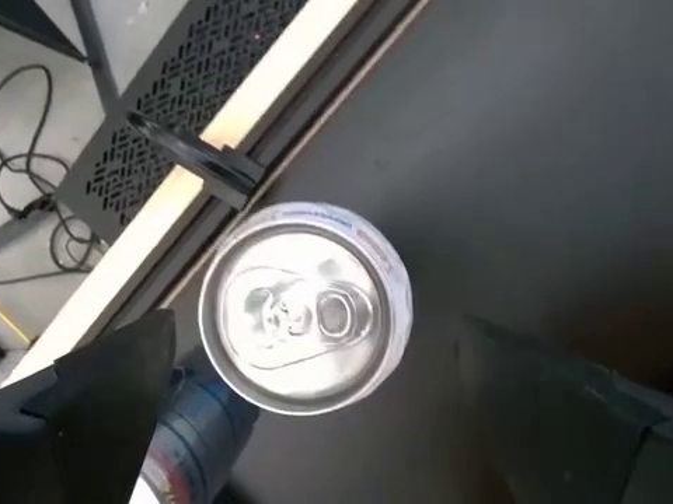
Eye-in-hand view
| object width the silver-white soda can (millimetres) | 60 |
